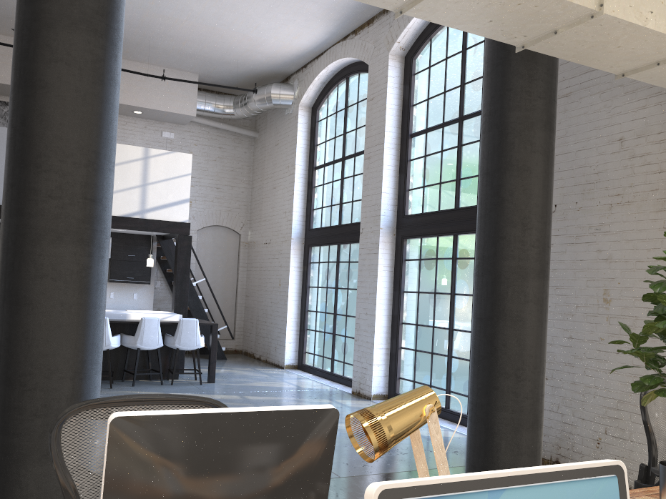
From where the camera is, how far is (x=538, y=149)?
4.48 m

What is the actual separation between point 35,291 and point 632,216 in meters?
4.42

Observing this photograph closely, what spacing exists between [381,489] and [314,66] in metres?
10.7

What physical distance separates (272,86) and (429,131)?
431 cm

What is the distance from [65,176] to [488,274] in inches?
112

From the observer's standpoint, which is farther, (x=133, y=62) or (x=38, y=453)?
(x=133, y=62)

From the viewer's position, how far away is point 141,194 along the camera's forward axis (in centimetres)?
974

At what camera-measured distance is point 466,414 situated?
23.7 ft

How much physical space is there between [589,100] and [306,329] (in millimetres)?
6738

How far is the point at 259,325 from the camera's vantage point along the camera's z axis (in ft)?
40.8

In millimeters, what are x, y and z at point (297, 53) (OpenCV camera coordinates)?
(-609, -3320, 10863)

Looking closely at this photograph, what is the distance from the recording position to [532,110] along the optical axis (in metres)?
4.48

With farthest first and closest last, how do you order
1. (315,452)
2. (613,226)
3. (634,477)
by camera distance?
(613,226), (634,477), (315,452)

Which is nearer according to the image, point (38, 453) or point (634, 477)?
point (38, 453)

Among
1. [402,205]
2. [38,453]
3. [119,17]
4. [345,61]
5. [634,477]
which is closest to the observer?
[38,453]

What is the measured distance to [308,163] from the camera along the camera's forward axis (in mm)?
11520

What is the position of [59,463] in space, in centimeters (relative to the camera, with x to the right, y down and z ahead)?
(-83, 65, 188)

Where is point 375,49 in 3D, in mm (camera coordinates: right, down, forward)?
(608, -2840, 9119)

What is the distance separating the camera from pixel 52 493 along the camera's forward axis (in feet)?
9.80

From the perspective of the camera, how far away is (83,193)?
3.11 meters

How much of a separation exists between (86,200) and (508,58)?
10.0 ft

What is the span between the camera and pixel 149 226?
9.75 m

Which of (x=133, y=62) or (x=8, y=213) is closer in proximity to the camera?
(x=8, y=213)
